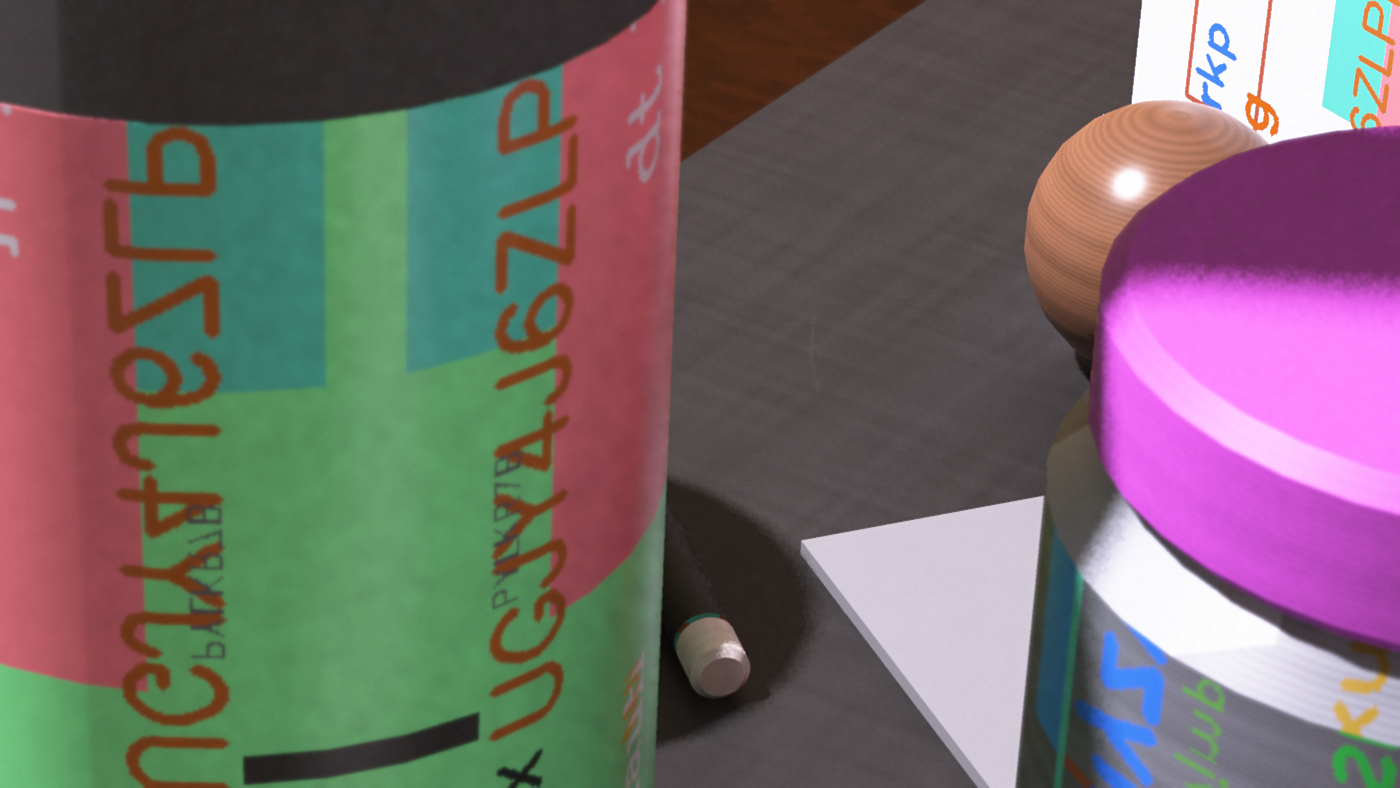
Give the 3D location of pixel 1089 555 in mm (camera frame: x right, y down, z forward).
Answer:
(31, 13, 315)

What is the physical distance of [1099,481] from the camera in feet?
1.051

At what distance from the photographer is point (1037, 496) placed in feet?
1.771

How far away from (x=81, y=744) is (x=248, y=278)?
0.153 feet

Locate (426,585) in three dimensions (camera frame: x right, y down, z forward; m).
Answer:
(-0.022, 0.015, 0.321)

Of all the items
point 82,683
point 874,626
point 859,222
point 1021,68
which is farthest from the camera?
point 1021,68

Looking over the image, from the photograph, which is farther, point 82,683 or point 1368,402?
point 82,683

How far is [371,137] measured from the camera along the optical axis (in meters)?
0.298

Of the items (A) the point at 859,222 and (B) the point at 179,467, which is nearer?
(B) the point at 179,467

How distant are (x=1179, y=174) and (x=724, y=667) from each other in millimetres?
104

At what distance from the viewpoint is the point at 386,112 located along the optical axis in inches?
11.72

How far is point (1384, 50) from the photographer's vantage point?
1.909 ft

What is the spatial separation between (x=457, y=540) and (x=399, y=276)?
2.6 centimetres

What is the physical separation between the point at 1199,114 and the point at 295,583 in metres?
0.263

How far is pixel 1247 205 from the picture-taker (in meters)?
0.327

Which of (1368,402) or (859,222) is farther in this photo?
(859,222)

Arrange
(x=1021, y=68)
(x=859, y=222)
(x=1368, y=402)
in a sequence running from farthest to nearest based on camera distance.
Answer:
(x=1021, y=68) > (x=859, y=222) > (x=1368, y=402)

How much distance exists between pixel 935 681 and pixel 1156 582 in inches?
7.44

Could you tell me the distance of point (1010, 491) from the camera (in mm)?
541

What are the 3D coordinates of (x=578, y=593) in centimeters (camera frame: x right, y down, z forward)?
(-1.0, 1.7, 33.4)

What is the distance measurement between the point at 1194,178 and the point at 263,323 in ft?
0.263

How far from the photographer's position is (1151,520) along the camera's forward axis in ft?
1.011

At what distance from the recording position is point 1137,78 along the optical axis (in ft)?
2.078
